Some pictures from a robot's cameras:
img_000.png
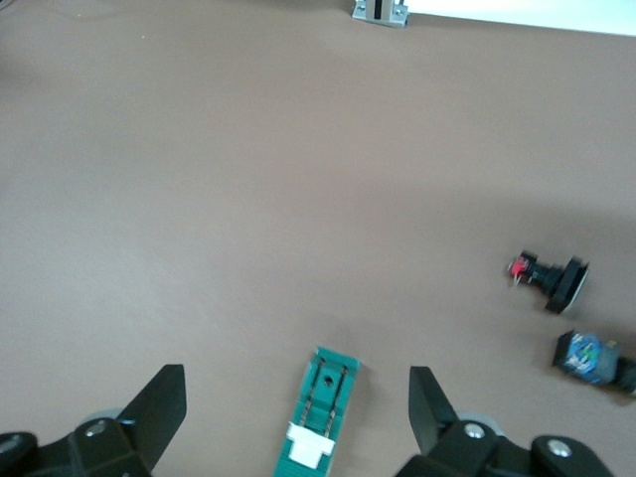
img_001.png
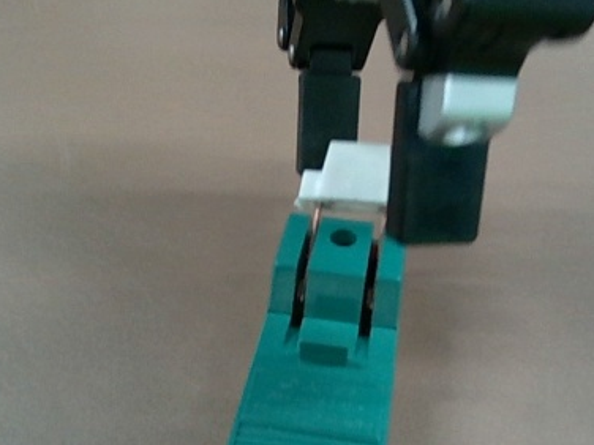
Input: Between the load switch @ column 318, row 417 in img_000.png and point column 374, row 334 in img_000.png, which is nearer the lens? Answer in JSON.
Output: {"result": "load switch @ column 318, row 417 in img_000.png"}
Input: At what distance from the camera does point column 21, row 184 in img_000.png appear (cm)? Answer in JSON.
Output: {"result_cm": 49.8}
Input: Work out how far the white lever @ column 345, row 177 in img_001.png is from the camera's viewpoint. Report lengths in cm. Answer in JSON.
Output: {"result_cm": 22.0}
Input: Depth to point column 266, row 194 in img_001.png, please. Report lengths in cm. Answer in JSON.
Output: {"result_cm": 30.2}
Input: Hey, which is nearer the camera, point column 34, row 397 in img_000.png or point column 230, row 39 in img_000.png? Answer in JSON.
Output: {"result": "point column 34, row 397 in img_000.png"}
